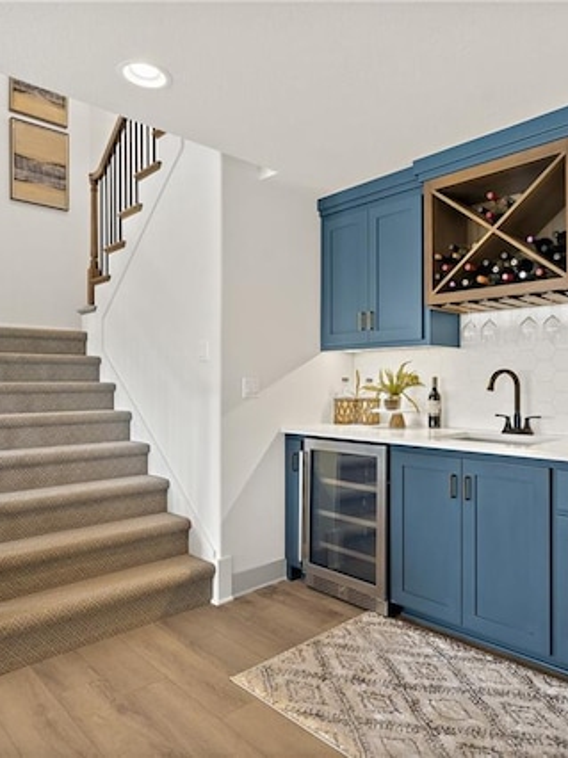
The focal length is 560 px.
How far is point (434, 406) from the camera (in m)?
3.484
